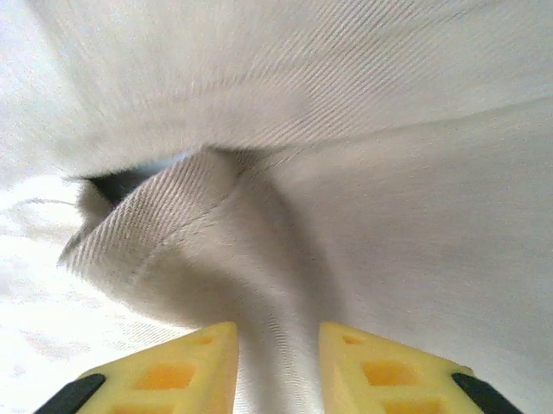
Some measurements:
- The folded hem at (x=148, y=234) left of the gripper?
[A] Yes [B] No
- A
- What two moves in the plane perpendicular to the gripper's axis would put the TCP in line with the trousers at (x=285, y=260)? Answer in millimetres.
- Right by 3 mm, up by 4 mm
- Measure how far the folded hem at (x=148, y=234) sits above or below the gripper's centerline in the wrist view. Answer in millimetres.
- Up by 15 mm
- how far ahead of the gripper tips is the trousers at (x=285, y=260) along its axis
[A] 32 mm [B] 3 mm [C] 7 mm [D] 15 mm
- A
